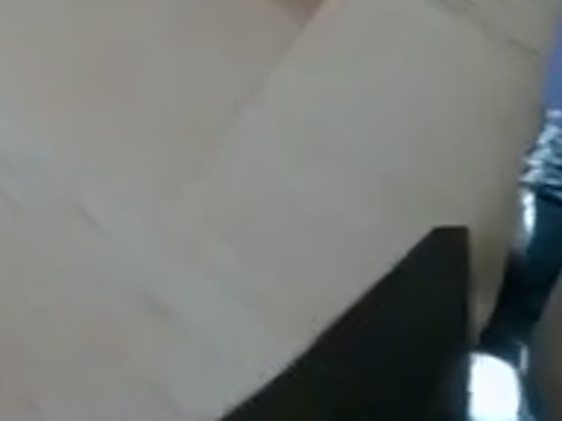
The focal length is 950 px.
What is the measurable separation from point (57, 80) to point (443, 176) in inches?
1.93

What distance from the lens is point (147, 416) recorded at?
115mm

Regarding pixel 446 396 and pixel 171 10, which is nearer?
pixel 446 396

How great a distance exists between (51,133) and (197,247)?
0.92 inches

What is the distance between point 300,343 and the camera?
10.9cm

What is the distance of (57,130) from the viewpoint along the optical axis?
12.0 centimetres

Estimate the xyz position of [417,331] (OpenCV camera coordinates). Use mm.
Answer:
(11, 10, 77)

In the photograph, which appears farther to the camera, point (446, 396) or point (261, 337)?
point (261, 337)

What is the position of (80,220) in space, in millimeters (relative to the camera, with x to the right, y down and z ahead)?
(-23, 1, 119)

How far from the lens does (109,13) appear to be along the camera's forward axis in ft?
0.390

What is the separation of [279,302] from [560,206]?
0.034 meters

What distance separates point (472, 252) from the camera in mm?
103

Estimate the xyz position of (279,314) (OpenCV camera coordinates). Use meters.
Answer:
(0.000, 0.011, 0.110)

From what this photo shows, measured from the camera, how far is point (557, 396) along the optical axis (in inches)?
3.73

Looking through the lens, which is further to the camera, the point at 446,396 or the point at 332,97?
the point at 332,97

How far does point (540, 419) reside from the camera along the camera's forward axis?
0.306ft

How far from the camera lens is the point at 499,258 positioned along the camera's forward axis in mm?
102

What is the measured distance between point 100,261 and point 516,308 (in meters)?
0.050

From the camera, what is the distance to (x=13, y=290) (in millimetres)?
121

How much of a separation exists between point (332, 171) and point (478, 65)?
20 millimetres

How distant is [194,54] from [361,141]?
0.076 feet
